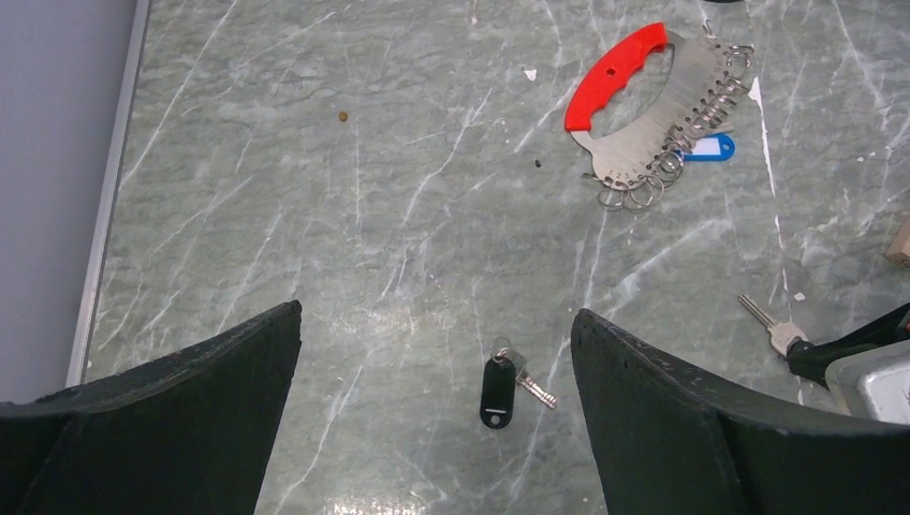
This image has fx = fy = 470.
If the robot finishes with the bare silver key located at column 784, row 333 and moves on to the black-tagged key located at column 497, row 396, is its sideways motion in the image to the right or left?
1: right
2: left
Answer:
2
If the red handle located at column 620, row 63 were pushed sideways toward the image's middle, would it go left or right?
1: left
2: right
Answer:
1
Rotate this image 180 degrees: would the red handle located at column 620, row 63 then appear higher than the black-tagged key located at column 497, row 396?
1: yes
2: no
Answer:
2
Which way, left or right in the camera's view, would the black-tagged key located at column 497, row 396 move if kicked on the side turned away from the bare silver key located at column 784, row 333?
1: left
2: right
Answer:
2
From the camera's point of view, which way should the gripper move to reach the red handle located at column 620, row 63, right or left?
1: right
2: left
Answer:
1
If y increases upward from the bottom of the image, is the y of the black-tagged key located at column 497, row 396 minus the y of the red handle located at column 620, row 63 positive or negative?
1: negative
2: positive
Answer:
1
